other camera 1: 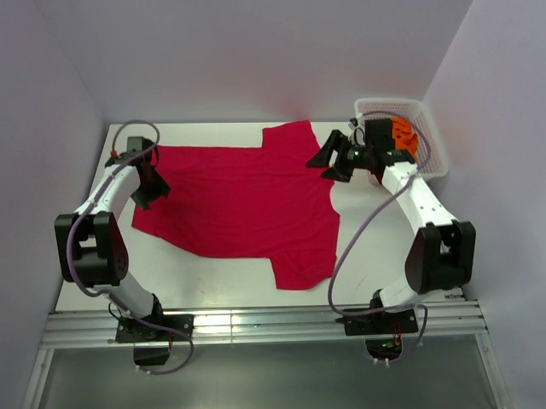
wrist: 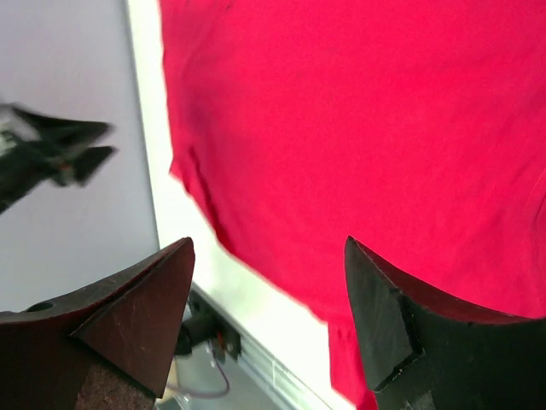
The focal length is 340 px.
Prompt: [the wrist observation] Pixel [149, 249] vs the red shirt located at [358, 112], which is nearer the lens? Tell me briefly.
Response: Should be the red shirt located at [358, 112].

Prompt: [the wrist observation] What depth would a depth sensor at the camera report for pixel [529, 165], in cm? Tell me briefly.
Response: Roughly 23cm from the viewpoint.

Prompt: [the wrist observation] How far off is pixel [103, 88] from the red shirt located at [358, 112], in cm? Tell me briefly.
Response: About 65cm, straight-line.

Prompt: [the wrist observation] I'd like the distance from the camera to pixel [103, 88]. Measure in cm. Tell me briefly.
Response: Approximately 74cm.

